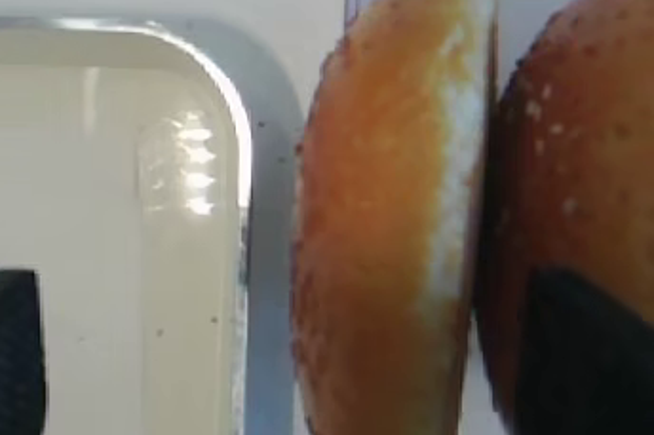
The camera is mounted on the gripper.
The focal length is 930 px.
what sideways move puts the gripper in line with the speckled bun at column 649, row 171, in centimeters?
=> Probably 4.9 cm to the right.
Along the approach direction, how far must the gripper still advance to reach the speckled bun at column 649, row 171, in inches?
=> The speckled bun at column 649, row 171: 0.3 in.
